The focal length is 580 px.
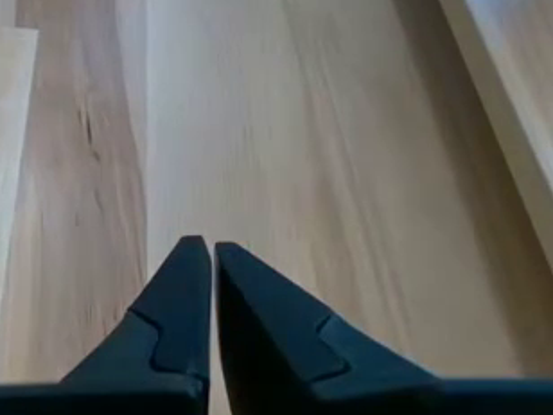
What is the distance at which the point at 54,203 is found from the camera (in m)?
0.186

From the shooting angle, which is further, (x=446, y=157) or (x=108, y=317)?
(x=446, y=157)

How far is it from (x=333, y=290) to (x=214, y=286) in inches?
4.75

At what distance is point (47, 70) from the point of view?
0.690 ft

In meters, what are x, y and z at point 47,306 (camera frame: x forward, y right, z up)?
(0.169, -0.069, -0.030)

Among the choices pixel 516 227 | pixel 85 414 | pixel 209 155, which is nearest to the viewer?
pixel 85 414

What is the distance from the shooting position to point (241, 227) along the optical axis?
8.06 inches

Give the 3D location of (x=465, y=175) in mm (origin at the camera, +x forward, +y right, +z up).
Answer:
(249, 74, 14)

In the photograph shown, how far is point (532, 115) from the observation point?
210mm

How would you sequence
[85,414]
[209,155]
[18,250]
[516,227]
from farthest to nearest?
[516,227]
[209,155]
[18,250]
[85,414]

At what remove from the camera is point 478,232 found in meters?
0.236

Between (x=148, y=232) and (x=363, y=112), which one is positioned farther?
(x=363, y=112)

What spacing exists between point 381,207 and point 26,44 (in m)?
0.151

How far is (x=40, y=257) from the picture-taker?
6.90 inches

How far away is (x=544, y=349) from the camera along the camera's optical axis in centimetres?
21.9

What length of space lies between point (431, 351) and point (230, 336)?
133 millimetres

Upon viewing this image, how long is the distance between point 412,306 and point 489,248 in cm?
4.4

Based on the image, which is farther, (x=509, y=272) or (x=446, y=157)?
(x=446, y=157)

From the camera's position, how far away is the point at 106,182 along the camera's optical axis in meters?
0.196

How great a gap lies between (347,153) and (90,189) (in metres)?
0.101

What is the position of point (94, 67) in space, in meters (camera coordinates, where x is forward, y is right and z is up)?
(0.219, -0.072, 0.055)

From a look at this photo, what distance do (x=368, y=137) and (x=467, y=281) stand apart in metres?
0.065

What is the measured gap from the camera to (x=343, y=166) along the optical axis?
0.762 feet
